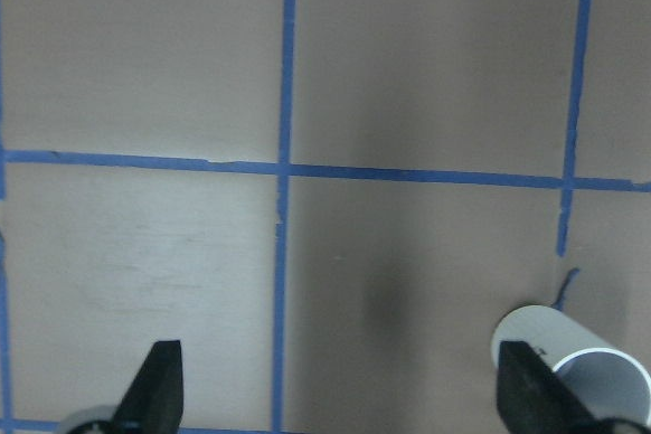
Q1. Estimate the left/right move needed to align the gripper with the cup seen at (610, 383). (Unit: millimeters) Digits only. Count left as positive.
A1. -244

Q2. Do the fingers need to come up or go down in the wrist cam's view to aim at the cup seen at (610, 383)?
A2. down

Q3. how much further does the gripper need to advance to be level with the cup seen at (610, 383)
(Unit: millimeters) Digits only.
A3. 247

